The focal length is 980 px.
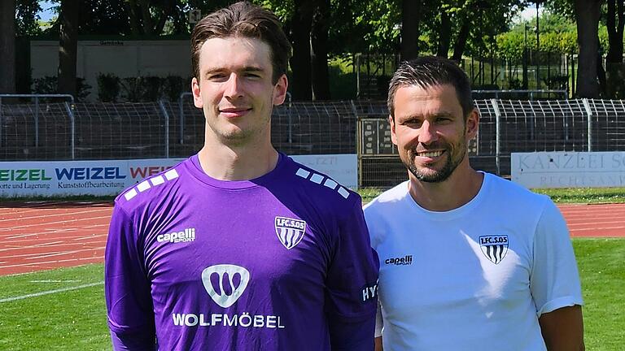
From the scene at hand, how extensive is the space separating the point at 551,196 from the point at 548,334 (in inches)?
772

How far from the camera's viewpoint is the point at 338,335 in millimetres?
2869

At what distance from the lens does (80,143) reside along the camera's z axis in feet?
82.4

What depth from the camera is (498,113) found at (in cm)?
2406

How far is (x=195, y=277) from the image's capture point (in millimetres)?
2730

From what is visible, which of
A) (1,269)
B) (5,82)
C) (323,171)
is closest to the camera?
(1,269)

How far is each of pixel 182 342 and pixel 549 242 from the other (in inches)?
46.2

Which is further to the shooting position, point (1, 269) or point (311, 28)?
point (311, 28)

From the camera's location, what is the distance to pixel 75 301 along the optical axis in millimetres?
10727

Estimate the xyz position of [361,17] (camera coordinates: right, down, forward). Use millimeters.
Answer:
(1981, -6367, 39469)

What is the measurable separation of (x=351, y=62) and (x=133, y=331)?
62.4 metres

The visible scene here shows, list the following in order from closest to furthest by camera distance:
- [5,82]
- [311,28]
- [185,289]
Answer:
[185,289] → [5,82] → [311,28]

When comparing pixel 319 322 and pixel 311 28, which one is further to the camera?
pixel 311 28

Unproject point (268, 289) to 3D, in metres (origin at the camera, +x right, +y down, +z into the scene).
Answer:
(-0.12, 0.32, 2.72)

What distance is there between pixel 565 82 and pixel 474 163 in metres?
25.7

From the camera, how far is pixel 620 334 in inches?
355

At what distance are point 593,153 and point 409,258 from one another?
70.3 feet

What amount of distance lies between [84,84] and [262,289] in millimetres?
45398

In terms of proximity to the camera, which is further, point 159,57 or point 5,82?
point 159,57

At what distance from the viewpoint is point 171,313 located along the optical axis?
278 cm

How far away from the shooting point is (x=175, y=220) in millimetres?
2760

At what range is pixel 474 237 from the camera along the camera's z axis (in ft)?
10.2

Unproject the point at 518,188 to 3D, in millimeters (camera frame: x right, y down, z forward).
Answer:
(677, 41, 3221)
